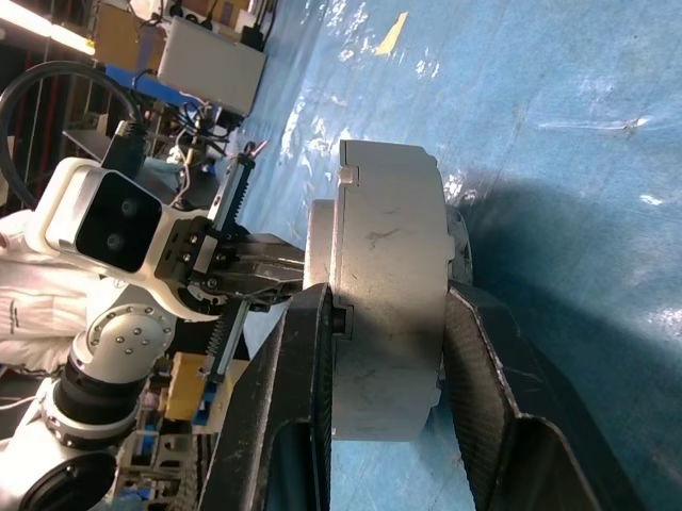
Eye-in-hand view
**What's the distance to the motor housing @ <390, 318> from the camera position?
Options: 8.9 cm | 5.4 cm**
8.9 cm

**Guess how far the spot at <342, 151> is from the lens.
Options: 4.4 cm | 18.1 cm | 7.1 cm | 11.3 cm**
11.3 cm

**How far is the spot at <94, 401> from where the picture was taken?
Options: 28.9 cm | 16.0 cm**
28.9 cm

**which one closer to camera, the spot at <615, 121> or the spot at <193, 315>?
Options: the spot at <615, 121> | the spot at <193, 315>**
the spot at <615, 121>

**distance camera the spot at <239, 298>
Options: 20.9 cm | 37.7 cm | 123.2 cm | 68.2 cm**
20.9 cm

